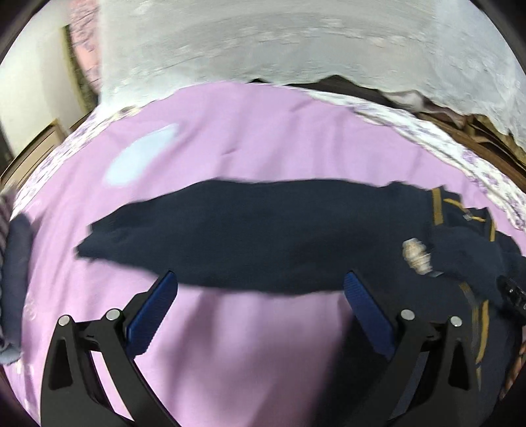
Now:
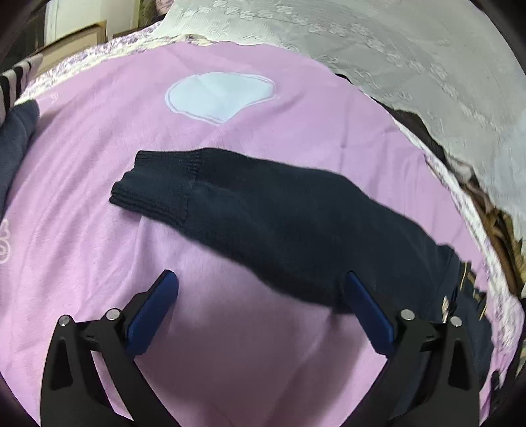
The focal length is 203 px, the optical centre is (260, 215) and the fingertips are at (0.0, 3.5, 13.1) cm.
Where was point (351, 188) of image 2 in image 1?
[218, 186]
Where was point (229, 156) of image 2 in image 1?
[136, 204]
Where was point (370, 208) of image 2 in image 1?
[243, 193]
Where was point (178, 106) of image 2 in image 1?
[111, 182]
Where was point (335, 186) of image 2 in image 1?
[201, 191]
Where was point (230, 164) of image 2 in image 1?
[135, 209]
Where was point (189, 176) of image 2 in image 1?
[112, 228]
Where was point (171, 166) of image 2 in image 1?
[104, 225]
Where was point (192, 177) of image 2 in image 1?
[113, 228]
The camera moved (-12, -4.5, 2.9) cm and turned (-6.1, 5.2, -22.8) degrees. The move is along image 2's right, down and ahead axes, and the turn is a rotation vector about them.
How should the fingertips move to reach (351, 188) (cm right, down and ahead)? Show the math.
In image 1: (218, 186)
Lens distortion: small
Corrected for the turn = (218, 186) rotated by (6.1, -5.2, 22.8) degrees = (217, 145)
Disparity in x = 217 - 351 = -134 px
Pixels from centre = 217 - 260 = -43 px
Depth = (focal length * move right - pixels from centre * move ahead) / disparity = (203 * (-12) - (-43) * 2.9) / (-134) = (-2436 - (-124.7)) / (-134) = -2311.3 / (-134) = 17.2 cm
Right of the camera: about 8.5 cm
Down from the camera: about -2.5 cm
From the fingertips = (right, down, depth) - fingertips = (8.5, -2.5, 17.2) - (0.0, 3.5, 13.1) = (8.5, -6.0, 4.1) cm
Between the fingers? no
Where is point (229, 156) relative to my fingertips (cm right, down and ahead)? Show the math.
In image 1: (136, 204)
Lens distortion: too large to triangulate
Depth by eye: about 15.9 cm
Right of the camera: about -2.5 cm
Down from the camera: about -4.8 cm
From the fingertips = (right, down, depth) - fingertips = (-2.5, -4.8, 15.9) - (0.0, 3.5, 13.1) = (-2.5, -8.3, 2.8) cm
Between the fingers? no
